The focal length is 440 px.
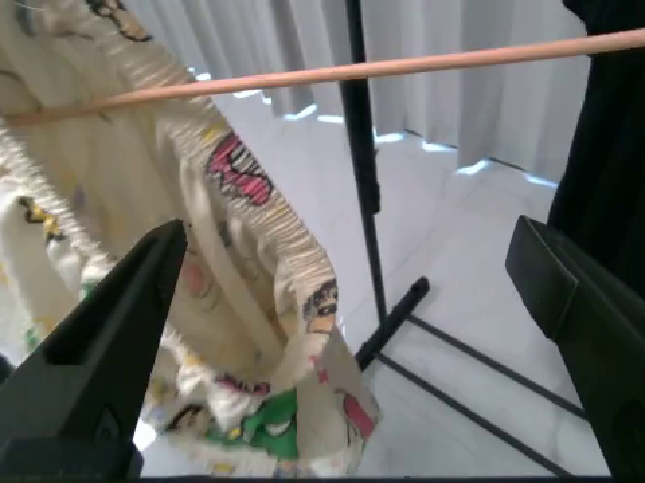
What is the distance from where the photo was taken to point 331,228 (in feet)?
4.943

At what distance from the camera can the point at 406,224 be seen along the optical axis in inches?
57.44

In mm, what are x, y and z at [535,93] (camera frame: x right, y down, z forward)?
(616, -429, 1255)

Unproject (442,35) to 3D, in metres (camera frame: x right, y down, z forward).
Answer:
(0.366, -0.628, 1.318)

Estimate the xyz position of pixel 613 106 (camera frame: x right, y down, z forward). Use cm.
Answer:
(34.4, -16.0, 51.2)

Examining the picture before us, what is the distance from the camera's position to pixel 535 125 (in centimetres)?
132.8

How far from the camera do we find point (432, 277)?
1.303m

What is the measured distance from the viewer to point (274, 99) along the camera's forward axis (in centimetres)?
198.6

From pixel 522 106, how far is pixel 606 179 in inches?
34.68

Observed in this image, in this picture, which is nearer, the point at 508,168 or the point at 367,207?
the point at 367,207

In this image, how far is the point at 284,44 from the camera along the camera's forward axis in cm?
176.7

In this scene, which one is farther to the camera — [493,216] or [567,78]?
[493,216]

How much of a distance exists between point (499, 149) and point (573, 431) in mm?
908

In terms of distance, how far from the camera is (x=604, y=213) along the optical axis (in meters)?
0.552

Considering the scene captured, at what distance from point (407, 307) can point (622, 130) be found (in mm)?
793

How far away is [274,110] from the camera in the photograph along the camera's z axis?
6.664 feet

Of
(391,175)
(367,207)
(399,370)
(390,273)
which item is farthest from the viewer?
(391,175)

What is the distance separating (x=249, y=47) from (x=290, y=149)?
21.35 inches

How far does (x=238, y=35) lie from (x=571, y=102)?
1424 mm

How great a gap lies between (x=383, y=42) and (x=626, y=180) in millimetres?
1166

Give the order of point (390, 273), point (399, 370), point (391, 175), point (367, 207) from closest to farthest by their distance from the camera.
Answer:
point (367, 207) < point (399, 370) < point (390, 273) < point (391, 175)

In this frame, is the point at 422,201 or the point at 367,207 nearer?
the point at 367,207

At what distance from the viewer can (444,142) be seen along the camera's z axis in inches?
65.58
